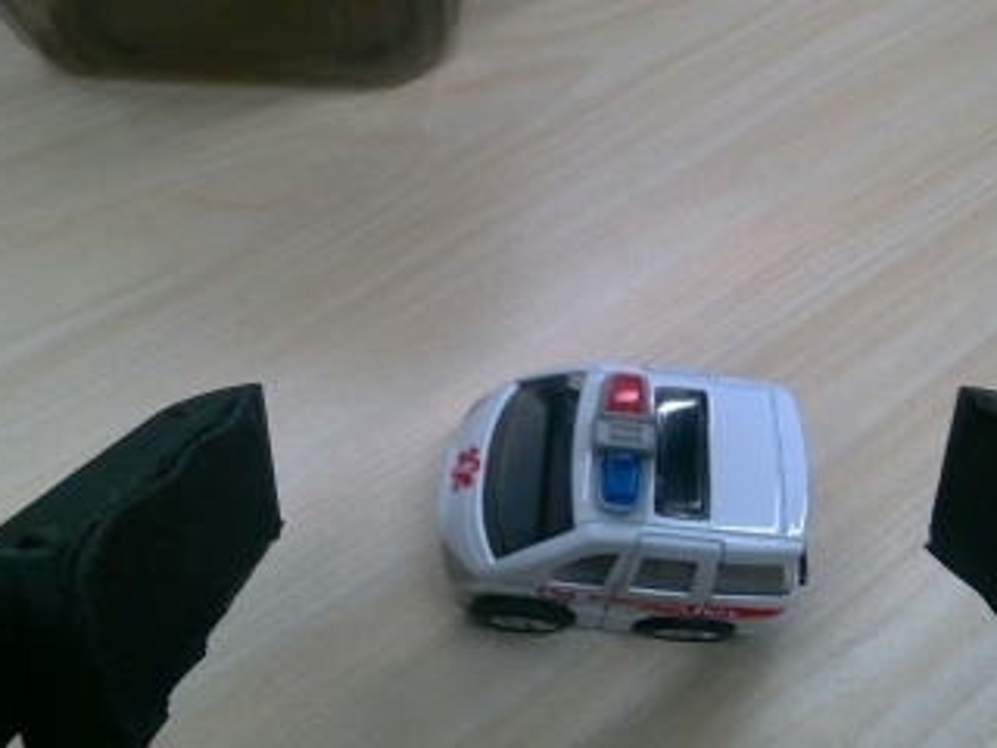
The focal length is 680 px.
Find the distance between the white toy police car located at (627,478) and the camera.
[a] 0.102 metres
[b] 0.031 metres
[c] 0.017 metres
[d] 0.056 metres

a

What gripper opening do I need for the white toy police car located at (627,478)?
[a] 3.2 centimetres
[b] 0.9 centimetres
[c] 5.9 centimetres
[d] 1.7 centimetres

c

